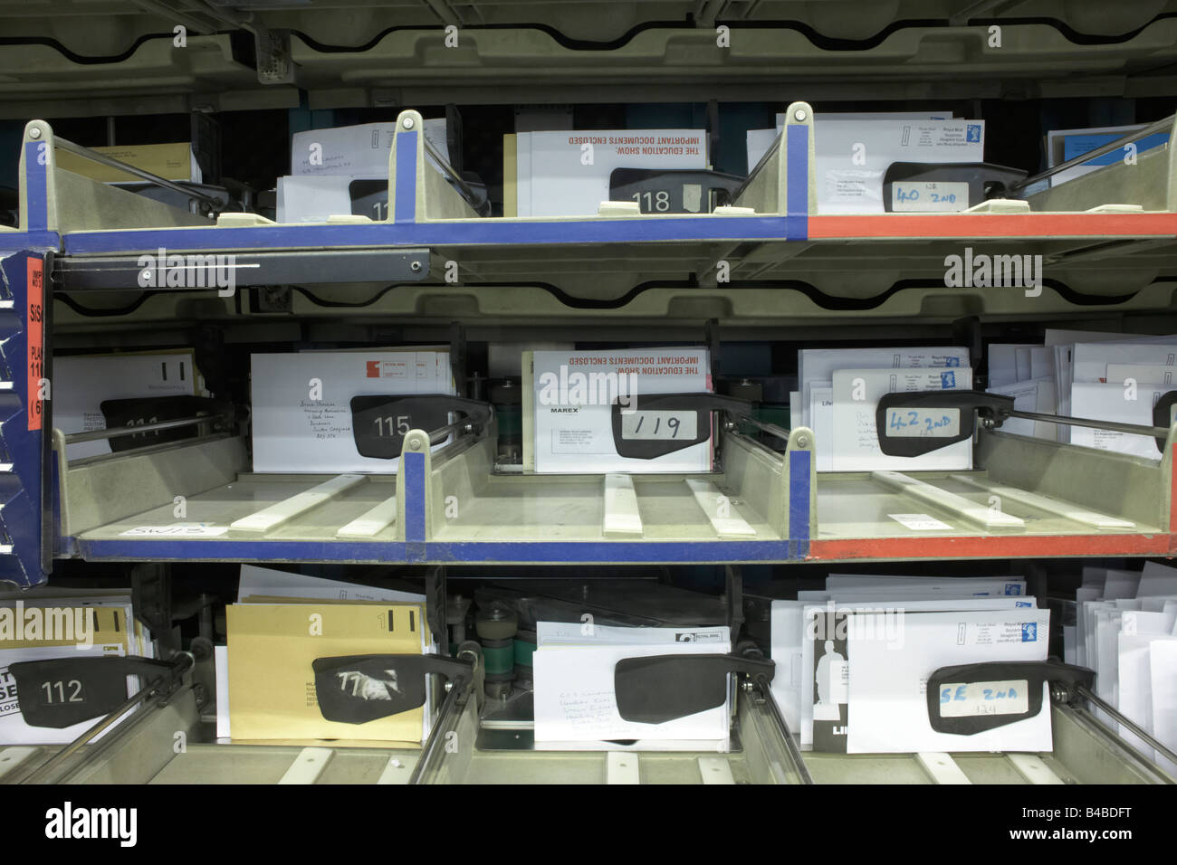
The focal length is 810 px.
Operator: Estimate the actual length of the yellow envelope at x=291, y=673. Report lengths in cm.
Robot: 22.9
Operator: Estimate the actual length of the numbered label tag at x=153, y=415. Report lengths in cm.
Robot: 15.0
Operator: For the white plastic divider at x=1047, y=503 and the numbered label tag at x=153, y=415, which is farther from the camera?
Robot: numbered label tag
